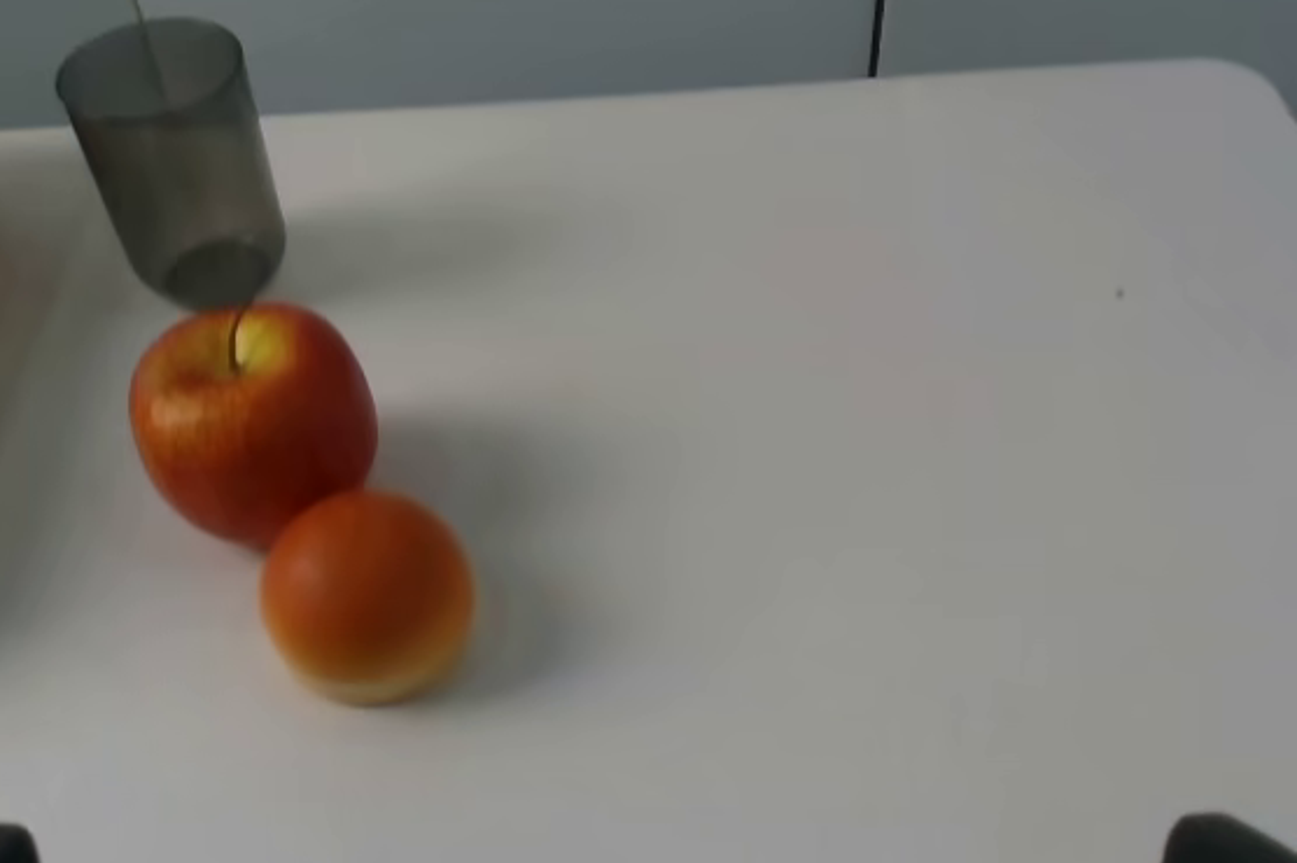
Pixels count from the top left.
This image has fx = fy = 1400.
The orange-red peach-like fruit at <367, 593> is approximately 6.4 cm in width.
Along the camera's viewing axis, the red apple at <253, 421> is 43.4 cm out.
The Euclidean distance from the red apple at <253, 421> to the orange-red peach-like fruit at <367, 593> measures 6.9 cm.
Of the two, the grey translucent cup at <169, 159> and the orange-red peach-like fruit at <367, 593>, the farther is the grey translucent cup.
